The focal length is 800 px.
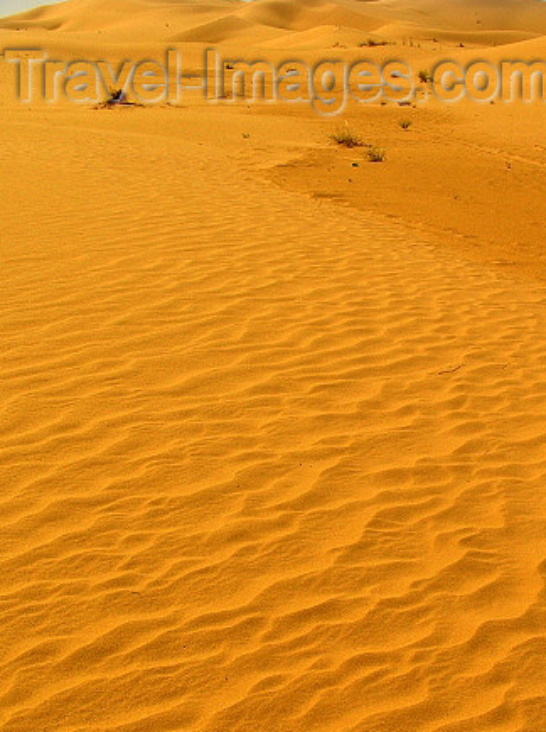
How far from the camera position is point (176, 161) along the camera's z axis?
43.9 ft

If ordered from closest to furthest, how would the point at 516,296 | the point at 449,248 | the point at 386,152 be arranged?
1. the point at 516,296
2. the point at 449,248
3. the point at 386,152

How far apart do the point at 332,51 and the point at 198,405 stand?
36787 mm

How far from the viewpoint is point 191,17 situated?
6860 cm

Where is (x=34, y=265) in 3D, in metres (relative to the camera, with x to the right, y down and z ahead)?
(-2.09, -0.87, 7.12)

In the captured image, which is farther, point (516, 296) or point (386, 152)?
point (386, 152)

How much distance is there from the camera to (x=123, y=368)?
5.18 metres

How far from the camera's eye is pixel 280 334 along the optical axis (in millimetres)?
5974

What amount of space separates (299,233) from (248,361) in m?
3.91

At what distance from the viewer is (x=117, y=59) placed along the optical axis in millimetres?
36616

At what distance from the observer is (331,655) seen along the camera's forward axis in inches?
119

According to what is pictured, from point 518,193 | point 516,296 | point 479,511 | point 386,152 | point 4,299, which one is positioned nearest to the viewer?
point 479,511

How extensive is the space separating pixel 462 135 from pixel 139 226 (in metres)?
13.3

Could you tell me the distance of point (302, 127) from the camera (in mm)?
19727

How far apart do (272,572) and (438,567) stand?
0.77 meters

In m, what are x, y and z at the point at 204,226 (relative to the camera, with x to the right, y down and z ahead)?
(-0.75, -1.52, 8.90)

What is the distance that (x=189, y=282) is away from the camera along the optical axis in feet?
22.6

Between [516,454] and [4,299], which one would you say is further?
[4,299]

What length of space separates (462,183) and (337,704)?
12.4 m

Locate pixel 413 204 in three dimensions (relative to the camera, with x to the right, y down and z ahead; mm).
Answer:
(2084, -2374, 12011)

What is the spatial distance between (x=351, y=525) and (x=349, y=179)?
34.2ft

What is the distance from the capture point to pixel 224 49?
41.7 meters
